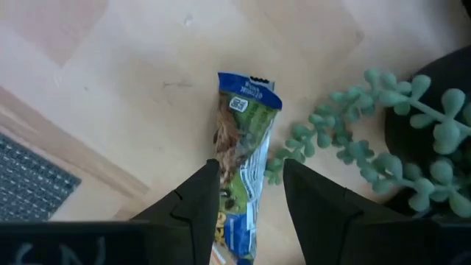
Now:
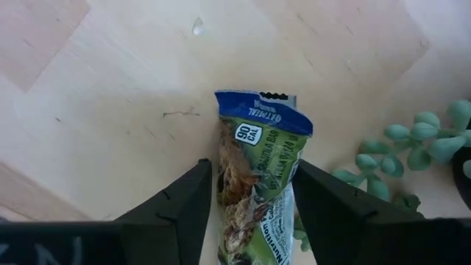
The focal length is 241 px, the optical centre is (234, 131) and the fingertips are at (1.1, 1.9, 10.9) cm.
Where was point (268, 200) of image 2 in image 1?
[247, 152]
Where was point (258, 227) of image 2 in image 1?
[238, 172]
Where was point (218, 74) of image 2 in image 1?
[205, 55]
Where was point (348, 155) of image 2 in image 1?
[303, 114]
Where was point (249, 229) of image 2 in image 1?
[231, 172]
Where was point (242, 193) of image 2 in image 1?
[230, 144]
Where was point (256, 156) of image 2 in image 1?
[243, 120]
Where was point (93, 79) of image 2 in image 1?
[111, 59]
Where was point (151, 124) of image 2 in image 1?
[157, 93]
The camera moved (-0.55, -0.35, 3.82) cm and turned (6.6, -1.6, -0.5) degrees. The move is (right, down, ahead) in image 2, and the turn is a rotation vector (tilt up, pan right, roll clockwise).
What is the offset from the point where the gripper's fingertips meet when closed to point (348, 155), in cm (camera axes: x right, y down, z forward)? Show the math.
In image 1: (303, 114)
Lens distortion: small
Corrected for the turn = (303, 114) rotated by (-6.6, 1.6, 0.5) degrees = (310, 142)
Disparity in x = 310 − 348 = -38 px
Pixels from centre = 310 − 234 = 76 px
Depth = (focal length × move right − pixels from centre × move ahead) / disparity = (241 × (-0.55) − 76 × 3.82) / (-38) = (-132.55 − 290.32) / (-38) = -422.87 / (-38) = 11.1 cm
Right of the camera = (x − centre x) × depth / focal length = (348 − 234) × 11.1 / 241 = 5.3 cm
Down from the camera = (y − centre y) × depth / focal length = (155 − 131) × 11.1 / 241 = 1.1 cm
From the fingertips = (right, down, depth) − fingertips = (5.3, 1.1, 11.1) − (1.1, 1.9, 10.9) = (4.2, -0.8, 0.2) cm
Would the fingertips close on that exact spot? maybe
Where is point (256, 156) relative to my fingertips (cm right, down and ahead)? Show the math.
In image 1: (243, 120)
Lens distortion: small
Corrected for the turn = (243, 120) rotated by (-6.6, 1.6, 0.5) degrees = (250, 148)
Disparity in y = 148 − 156 = -8 px, too small to triangulate
Depth ≈ 8.8 cm
Right of the camera = (x − centre x) × depth / focal length = (256 − 234) × 8.8 / 241 = 0.8 cm
Down from the camera = (y − centre y) × depth / focal length = (156 − 131) × 8.8 / 241 = 0.9 cm
From the fingertips = (right, down, depth) − fingertips = (0.8, 0.9, 8.8) − (1.1, 1.9, 10.9) = (-0.3, -1.0, -2.1) cm
Would the fingertips close on that exact spot? maybe
